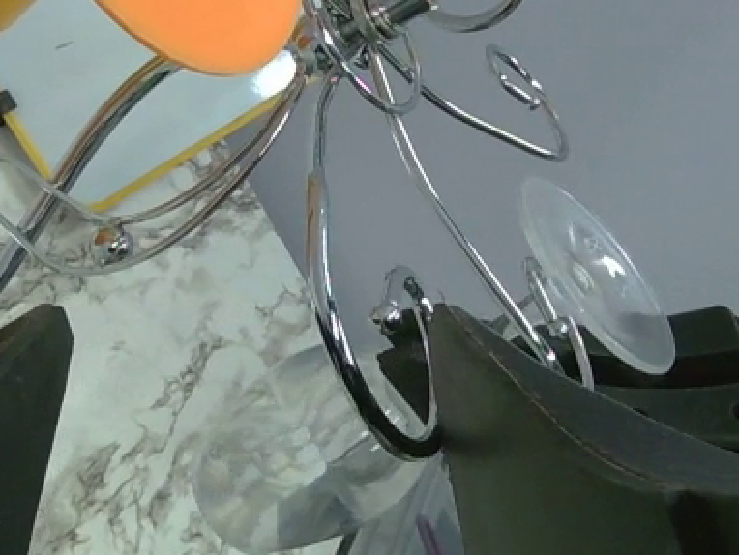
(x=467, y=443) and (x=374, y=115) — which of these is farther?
(x=374, y=115)

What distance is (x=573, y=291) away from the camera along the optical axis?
22.1 cm

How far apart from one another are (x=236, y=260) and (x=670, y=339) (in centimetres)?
46.2

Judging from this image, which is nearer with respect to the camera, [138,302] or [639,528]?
[639,528]

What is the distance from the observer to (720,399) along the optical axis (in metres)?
0.26

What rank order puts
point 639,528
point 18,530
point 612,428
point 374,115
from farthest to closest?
point 374,115, point 18,530, point 612,428, point 639,528

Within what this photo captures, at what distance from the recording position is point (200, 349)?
0.59 metres

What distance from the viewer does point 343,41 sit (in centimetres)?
20.2

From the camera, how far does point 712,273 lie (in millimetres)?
668

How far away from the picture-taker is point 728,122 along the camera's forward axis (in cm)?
60.9

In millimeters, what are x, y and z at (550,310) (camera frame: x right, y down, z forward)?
(51, 9, 224)

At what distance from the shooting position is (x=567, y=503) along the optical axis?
84 mm

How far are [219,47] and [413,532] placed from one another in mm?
705

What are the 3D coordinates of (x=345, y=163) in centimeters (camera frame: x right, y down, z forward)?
(-2.4, -11.0, 72.5)

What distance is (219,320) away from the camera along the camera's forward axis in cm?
61.8

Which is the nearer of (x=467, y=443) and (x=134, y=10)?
(x=134, y=10)

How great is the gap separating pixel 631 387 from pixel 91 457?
1.119ft

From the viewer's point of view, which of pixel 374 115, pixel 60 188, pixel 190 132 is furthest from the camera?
pixel 374 115

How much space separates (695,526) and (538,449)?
0.03 meters

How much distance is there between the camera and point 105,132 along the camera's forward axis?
0.27 metres

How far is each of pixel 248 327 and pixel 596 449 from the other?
0.58 m

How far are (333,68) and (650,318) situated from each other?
0.13 meters

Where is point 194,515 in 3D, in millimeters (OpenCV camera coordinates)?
(-123, 166, 530)
